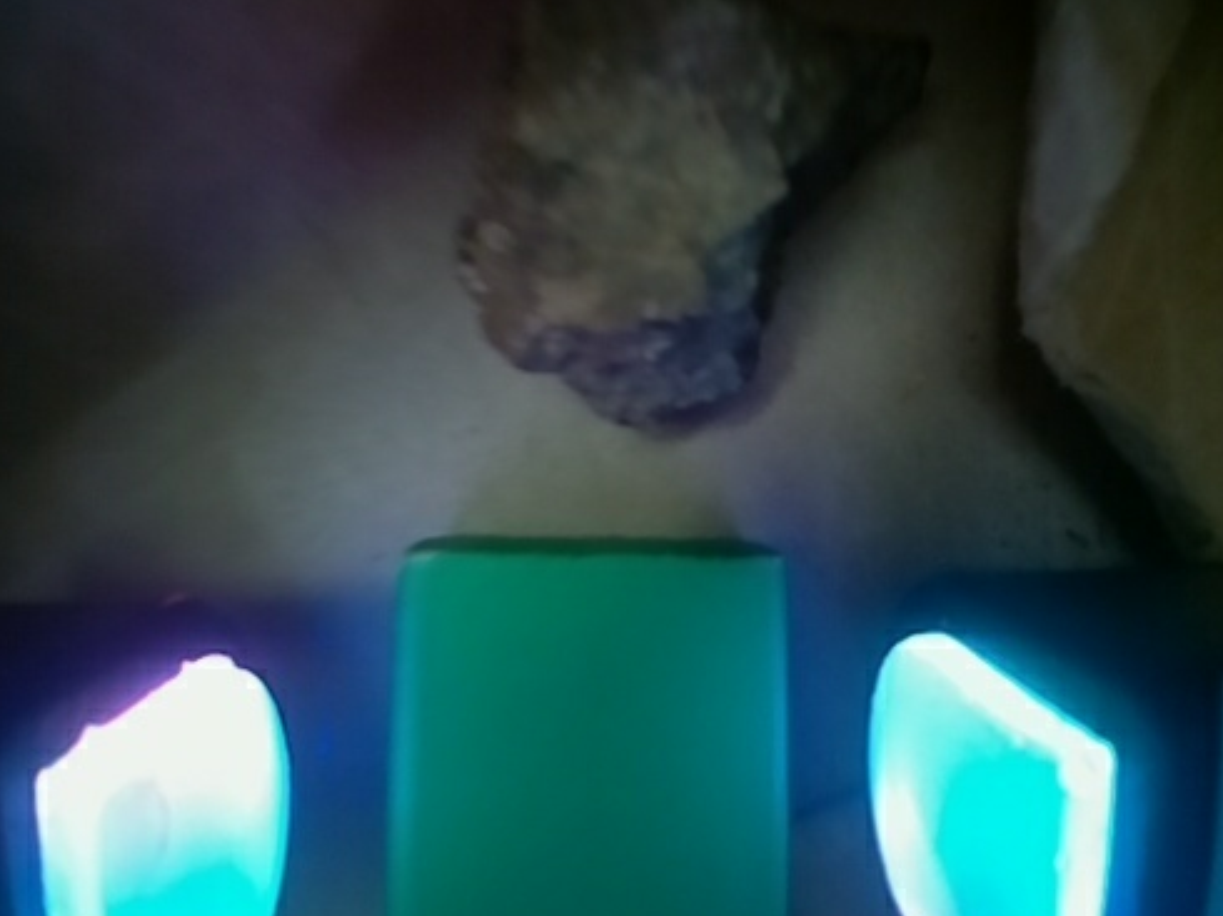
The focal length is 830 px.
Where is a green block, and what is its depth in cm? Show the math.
Pixel: (590, 700)
Endpoints: (395, 743), (784, 743)
Span in the image = 784 - 395 = 389 px
Real span: about 2.8 cm
Depth = focal length * real span / span in the image = 830 * 2.8 / 389 = 6.0 cm
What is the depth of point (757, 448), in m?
0.074
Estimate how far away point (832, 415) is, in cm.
7.4
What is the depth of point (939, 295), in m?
0.074
